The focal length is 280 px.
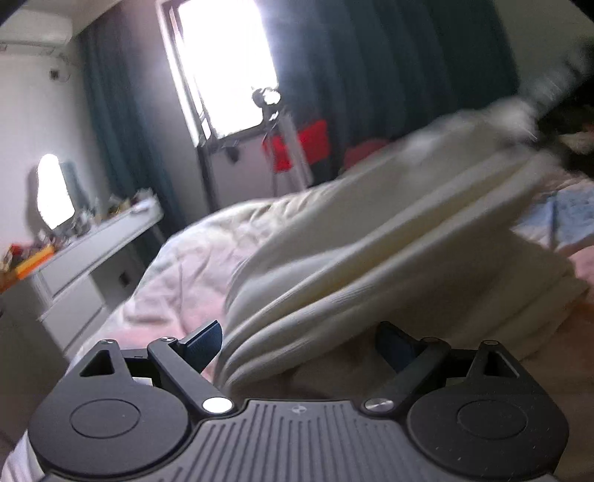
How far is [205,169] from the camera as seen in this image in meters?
1.07

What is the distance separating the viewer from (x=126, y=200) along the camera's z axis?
5.211ft

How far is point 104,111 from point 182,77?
653 mm

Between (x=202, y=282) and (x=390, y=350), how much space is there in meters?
0.37

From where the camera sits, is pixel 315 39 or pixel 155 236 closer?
pixel 315 39

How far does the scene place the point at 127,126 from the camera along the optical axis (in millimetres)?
1564

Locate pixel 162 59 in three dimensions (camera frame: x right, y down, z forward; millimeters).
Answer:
(-970, -1433, 1413)

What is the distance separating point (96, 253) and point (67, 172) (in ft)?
2.63

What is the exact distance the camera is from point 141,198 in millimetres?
1631

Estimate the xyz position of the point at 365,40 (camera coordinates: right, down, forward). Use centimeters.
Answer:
(43.0, -140.8, 131.8)

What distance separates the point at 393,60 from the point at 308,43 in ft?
1.83

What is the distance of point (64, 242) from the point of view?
1054 mm

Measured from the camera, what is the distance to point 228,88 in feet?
5.31

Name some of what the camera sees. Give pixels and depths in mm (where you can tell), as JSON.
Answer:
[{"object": "bright window", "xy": [223, 66]}, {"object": "cream white sweater", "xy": [371, 244]}, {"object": "white dresser", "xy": [85, 255], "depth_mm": 1017}]

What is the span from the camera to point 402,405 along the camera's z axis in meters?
0.06

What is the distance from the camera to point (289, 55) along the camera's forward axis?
1.39 metres

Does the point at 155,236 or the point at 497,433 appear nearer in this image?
the point at 497,433

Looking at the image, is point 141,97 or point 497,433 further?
point 141,97
